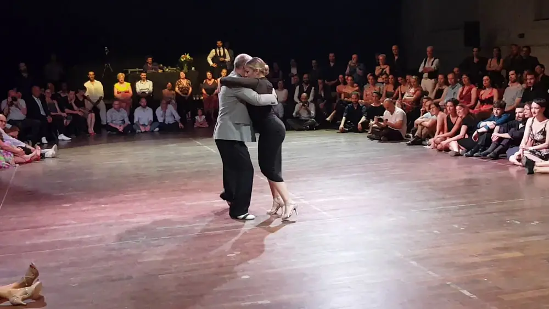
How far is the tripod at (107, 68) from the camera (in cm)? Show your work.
Endpoints: (107, 62), (104, 77)
True size: about 35.1 cm
Size in the image = sqrt((107 - 104)^2 + (77 - 62)^2) = 15 px
Focal length: about 600 px
Depth = focal length * true size / size in the image = 600 * 35.1 / 15 = 1404.0 cm
